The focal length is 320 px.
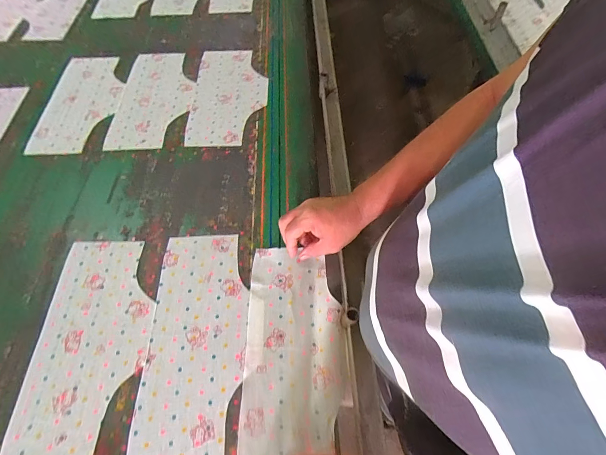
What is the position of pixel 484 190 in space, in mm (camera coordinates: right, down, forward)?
(145, -29, 252)

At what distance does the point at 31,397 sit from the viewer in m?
0.443

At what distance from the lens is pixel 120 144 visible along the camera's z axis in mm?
672

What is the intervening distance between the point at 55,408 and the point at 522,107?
25.28 inches

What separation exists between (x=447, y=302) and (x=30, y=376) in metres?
0.568

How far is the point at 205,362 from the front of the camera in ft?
1.502

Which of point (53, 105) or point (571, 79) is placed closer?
point (571, 79)

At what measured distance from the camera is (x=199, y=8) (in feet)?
3.119

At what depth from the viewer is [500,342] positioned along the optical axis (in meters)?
0.214

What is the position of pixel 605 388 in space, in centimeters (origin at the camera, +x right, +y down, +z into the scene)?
(15.5, 8.2, 16.2)

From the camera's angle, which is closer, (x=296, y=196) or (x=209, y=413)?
(x=209, y=413)

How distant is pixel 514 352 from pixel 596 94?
16.4 cm

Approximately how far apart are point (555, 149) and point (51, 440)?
0.634 metres

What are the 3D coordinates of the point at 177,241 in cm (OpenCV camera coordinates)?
(-22.1, 2.4, 55.5)

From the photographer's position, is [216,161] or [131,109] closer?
[216,161]

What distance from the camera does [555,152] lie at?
0.206m

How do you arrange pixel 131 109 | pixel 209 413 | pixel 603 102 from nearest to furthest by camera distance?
pixel 603 102 < pixel 209 413 < pixel 131 109

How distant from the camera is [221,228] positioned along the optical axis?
0.565 m

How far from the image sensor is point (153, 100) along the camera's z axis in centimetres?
73.3

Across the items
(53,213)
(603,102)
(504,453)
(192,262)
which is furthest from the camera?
(53,213)

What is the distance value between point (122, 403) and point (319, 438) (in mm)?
273

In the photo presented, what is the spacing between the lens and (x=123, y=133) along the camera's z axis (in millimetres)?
687

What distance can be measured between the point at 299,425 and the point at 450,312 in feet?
0.924
